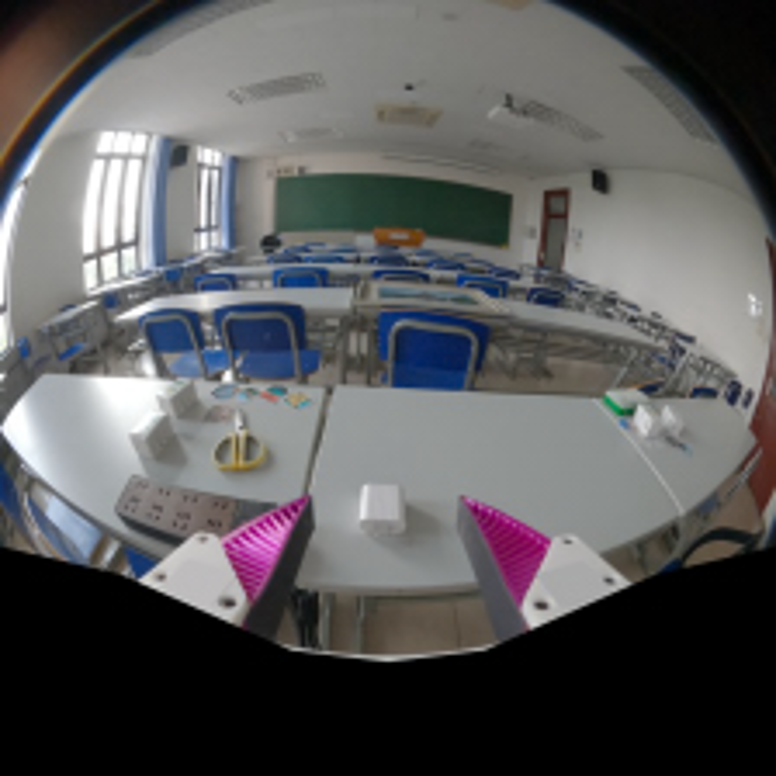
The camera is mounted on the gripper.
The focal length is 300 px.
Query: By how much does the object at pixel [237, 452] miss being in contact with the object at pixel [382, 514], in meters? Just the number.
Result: 0.153
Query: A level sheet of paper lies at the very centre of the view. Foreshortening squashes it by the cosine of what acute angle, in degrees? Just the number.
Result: 60
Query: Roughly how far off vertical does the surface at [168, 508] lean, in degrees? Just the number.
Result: 89
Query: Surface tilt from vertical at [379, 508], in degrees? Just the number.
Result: 84
